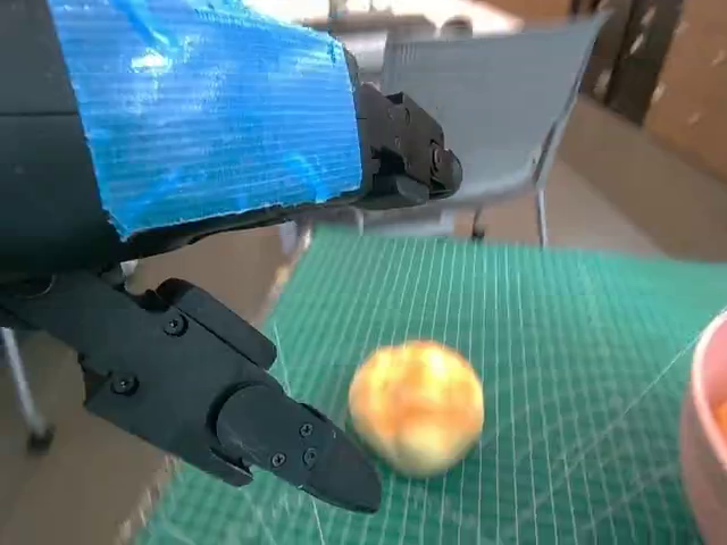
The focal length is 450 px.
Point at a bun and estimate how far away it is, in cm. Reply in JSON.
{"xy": [417, 407], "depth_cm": 23.4}
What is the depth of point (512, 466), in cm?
25.3
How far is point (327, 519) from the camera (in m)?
0.233
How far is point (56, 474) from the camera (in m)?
1.031
